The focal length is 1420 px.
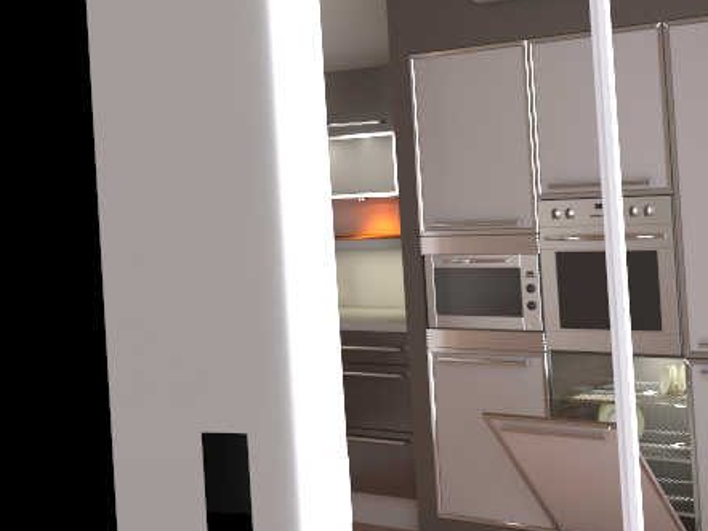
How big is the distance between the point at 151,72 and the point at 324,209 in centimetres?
49

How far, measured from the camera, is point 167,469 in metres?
2.33

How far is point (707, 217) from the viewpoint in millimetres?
5119

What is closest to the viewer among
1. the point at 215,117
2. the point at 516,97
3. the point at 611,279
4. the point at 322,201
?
the point at 215,117

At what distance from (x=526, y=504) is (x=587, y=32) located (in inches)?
74.3

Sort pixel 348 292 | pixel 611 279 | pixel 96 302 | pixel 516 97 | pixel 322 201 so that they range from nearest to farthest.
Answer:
pixel 96 302 < pixel 322 201 < pixel 611 279 < pixel 516 97 < pixel 348 292

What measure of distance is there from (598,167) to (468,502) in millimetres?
1530

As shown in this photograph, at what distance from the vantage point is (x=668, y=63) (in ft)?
16.9

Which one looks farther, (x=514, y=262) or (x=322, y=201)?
(x=514, y=262)

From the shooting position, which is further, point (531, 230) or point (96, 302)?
point (531, 230)

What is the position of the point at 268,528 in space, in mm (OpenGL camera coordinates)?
(-148, -452, -2498)

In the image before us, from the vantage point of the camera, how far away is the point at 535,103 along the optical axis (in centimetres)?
556

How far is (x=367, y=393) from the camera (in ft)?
20.7

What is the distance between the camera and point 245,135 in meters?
2.46

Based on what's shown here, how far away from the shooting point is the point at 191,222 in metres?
2.36

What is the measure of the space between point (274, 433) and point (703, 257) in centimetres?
300

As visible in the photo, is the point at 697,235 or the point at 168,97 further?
the point at 697,235

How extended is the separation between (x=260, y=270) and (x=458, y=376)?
3527mm

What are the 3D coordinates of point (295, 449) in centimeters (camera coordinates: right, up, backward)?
(-10, -32, -255)

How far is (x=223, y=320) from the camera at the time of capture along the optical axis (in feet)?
7.93

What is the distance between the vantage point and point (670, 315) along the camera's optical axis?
5.24 metres

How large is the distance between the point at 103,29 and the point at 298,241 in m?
0.55

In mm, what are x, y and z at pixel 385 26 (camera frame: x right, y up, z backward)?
(151, 1150, -6785)
